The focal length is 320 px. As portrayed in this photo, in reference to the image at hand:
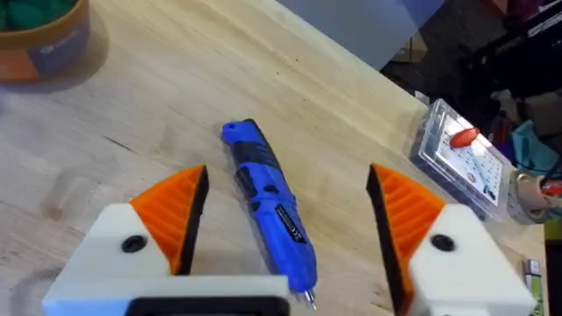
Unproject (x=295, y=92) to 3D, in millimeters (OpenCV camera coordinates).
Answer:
(15, -88, 465)

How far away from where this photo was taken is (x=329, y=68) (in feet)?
1.68

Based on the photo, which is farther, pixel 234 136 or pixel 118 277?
pixel 234 136

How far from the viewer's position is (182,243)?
124 mm

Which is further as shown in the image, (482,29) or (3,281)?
(482,29)

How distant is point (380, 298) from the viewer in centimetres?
42.1

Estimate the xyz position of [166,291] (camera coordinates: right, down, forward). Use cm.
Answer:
(-3.5, 4.1, 9.4)

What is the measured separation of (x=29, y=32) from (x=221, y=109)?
200 mm

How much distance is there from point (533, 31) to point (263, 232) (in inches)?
103.39

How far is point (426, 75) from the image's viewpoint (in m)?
2.07

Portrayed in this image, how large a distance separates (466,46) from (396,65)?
85.6 cm

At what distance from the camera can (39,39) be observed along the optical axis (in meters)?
0.26

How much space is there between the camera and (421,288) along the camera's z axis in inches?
3.88

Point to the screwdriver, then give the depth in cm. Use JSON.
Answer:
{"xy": [267, 206], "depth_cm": 34.8}

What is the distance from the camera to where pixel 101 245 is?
11.4 centimetres

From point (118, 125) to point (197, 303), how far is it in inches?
12.03

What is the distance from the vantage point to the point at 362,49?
5.146ft

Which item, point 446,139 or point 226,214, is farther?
point 446,139
